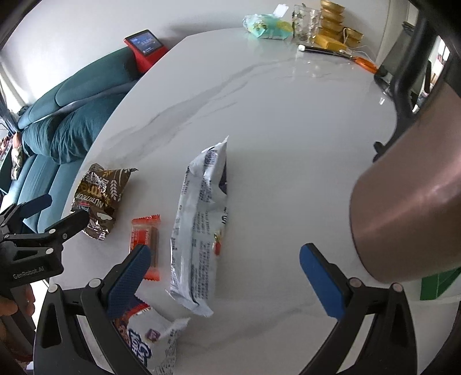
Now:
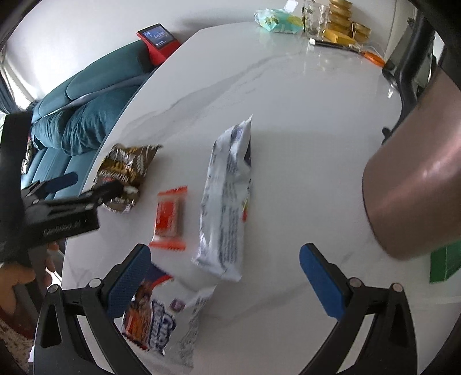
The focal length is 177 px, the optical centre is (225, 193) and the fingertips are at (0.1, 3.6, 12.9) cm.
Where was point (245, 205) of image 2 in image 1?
[217, 238]
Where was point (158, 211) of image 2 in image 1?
[132, 240]
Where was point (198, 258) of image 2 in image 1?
[171, 290]
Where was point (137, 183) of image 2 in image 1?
[111, 208]
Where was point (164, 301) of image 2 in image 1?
[140, 331]
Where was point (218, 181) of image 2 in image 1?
[189, 211]
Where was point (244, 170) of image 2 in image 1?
[219, 197]
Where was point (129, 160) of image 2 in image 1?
[103, 185]
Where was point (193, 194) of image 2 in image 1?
[167, 222]
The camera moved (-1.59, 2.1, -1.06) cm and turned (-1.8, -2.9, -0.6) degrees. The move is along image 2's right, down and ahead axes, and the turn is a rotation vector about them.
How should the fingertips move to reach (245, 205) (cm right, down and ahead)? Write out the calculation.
Same point in image 1: (217, 238)
Lens distortion: small
Without the rotation = (217, 238) rotated by (1.8, 2.9, 0.6) degrees = (226, 232)
Disparity in y = 232 - 205 = 27 px
Pixels from centre = 232 - 193 = 39 px
Depth = (focal length * move down - pixels from centre * move ahead) / disparity = (177 * 2.1 - 39 * (-1.06)) / 27 = (371.7 - (-41.34)) / 27 = 413.04 / 27 = 15.3 cm
Right of the camera = (x - centre x) * depth / focal length = (245 - 225) * 15.3 / 177 = 1.7 cm
Down from the camera = (y - centre y) * depth / focal length = (205 - 193) * 15.3 / 177 = 1.0 cm
Offset = (right, down, depth) - fingertips = (1.7, 1.0, 15.3) - (0.1, 3.6, 12.9) = (1.6, -2.6, 2.4) cm
If I closed now, would that point be between the fingertips? no
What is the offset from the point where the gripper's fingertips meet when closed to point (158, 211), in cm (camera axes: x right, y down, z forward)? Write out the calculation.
Same point in image 1: (132, 240)
Lens distortion: too large to triangulate
Estimated depth ~ 16.3 cm
Right of the camera ~ -6.5 cm
Down from the camera ~ 1.8 cm
Offset = (right, down, depth) - fingertips = (-6.5, 1.8, 16.3) - (0.1, 3.6, 12.9) = (-6.6, -1.8, 3.4) cm
If I closed now, would that point be between the fingertips? no
